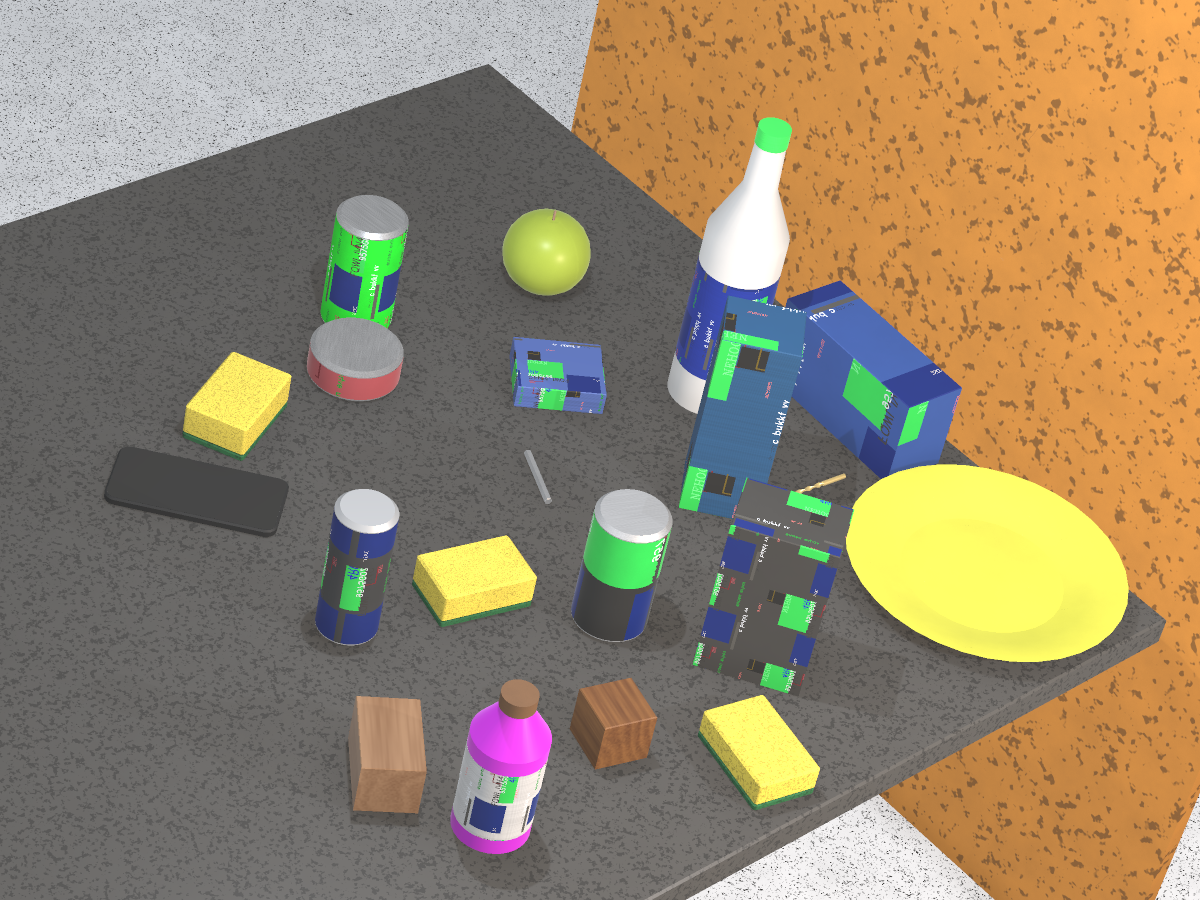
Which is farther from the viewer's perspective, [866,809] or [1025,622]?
[866,809]

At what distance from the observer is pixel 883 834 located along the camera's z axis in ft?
11.906

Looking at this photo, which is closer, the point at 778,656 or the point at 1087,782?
the point at 778,656

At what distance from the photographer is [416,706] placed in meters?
2.707

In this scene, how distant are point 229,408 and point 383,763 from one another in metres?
0.446

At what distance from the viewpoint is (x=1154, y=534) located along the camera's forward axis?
3.231 metres

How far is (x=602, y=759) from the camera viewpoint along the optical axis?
2.753 meters

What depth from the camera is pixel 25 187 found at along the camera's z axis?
4222 millimetres

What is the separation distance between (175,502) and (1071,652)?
783 millimetres

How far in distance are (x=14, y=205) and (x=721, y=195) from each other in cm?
106.5

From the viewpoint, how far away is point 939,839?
362.1 centimetres

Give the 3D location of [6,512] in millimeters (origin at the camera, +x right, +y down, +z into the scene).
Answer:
(-501, 53, 2865)

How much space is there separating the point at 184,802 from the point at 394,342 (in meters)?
0.583

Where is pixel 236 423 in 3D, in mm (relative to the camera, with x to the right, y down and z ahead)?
(-316, -23, 2949)

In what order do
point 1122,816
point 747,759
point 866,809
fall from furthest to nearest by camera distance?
point 866,809, point 1122,816, point 747,759

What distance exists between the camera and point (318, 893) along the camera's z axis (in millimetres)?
2603

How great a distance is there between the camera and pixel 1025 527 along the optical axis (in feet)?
10.113
